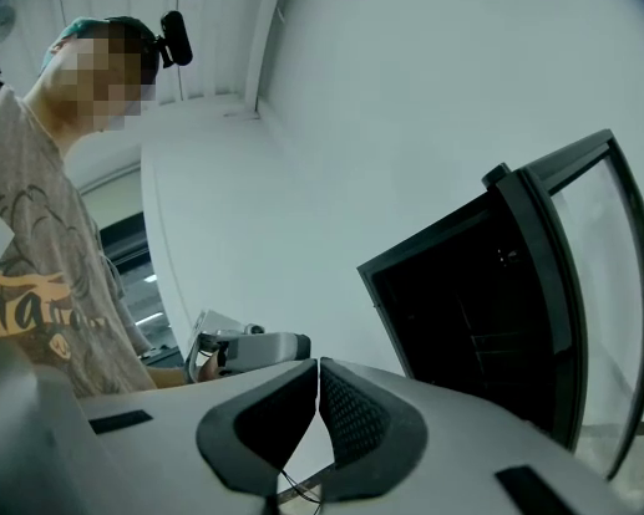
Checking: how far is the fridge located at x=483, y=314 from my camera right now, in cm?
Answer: about 45.5 centimeters
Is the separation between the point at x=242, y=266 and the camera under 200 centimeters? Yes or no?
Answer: yes
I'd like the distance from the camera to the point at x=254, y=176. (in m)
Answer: about 1.182 meters
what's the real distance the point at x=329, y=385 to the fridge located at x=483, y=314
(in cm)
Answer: about 61.8 centimeters
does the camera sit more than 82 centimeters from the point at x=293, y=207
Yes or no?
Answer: yes
